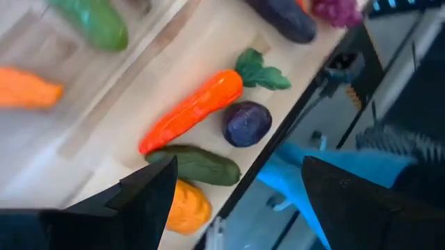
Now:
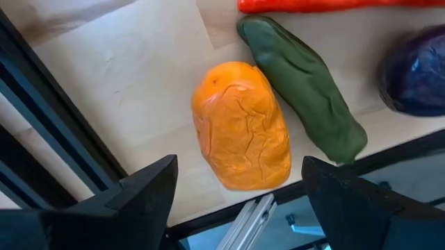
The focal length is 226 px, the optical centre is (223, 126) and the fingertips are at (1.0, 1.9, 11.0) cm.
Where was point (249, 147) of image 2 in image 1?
[183, 213]
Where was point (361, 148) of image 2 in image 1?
[239, 171]
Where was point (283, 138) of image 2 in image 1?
[196, 199]
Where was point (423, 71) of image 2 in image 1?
[235, 129]
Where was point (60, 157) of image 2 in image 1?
out of view
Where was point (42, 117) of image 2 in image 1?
out of view
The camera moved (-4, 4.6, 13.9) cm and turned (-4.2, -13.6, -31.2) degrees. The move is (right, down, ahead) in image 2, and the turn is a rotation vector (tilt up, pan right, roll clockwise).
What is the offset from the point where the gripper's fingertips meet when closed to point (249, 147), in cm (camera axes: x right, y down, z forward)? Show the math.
Same point in image 1: (183, 213)
Lens distortion: small
Corrected for the turn = (183, 213) rotated by (4.2, 13.6, 31.2) degrees = (202, 175)
Shift in x = 202 − 249 = -47 px
Pixels from centre = 202 − 223 = -21 px
Depth = (focal length × move right − pixels from centre × move ahead) ÷ shift = (226 × (-4) − (-21) × 13.9) ÷ (-47) = (-904 − (-291.9)) ÷ (-47) = -612.1 ÷ (-47) = 13.0 cm
Right of the camera = (x − centre x) × depth ÷ focal length = (249 − 223) × 13.0 ÷ 226 = 1.5 cm
Down from the camera = (y − centre y) × depth ÷ focal length = (147 − 126) × 13.0 ÷ 226 = 1.2 cm
Offset = (right, down, depth) − fingertips = (1.5, 1.2, 13.0) − (1.0, 1.9, 11.0) = (0.5, -0.7, 2.0) cm
Between the fingers? no
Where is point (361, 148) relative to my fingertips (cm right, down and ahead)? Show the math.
Same point in image 1: (239, 171)
Lens distortion: small
Corrected for the turn = (239, 171) rotated by (4.2, 13.6, 31.2) degrees = (269, 172)
Shift in x = 269 − 361 = -92 px
Pixels from centre = 269 − 223 = 46 px
Depth = (focal length × move right − pixels from centre × move ahead) ÷ shift = (226 × (-4) − 46 × 13.9) ÷ (-92) = (-904 − 639.4) ÷ (-92) = -1543.4 ÷ (-92) = 16.8 cm
Right of the camera = (x − centre x) × depth ÷ focal length = (361 − 223) × 16.8 ÷ 226 = 10.3 cm
Down from the camera = (y − centre y) × depth ÷ focal length = (148 − 126) × 16.8 ÷ 226 = 1.6 cm
Offset = (right, down, depth) − fingertips = (10.3, 1.6, 16.8) − (1.0, 1.9, 11.0) = (9.3, -0.3, 5.8) cm
Between the fingers? no
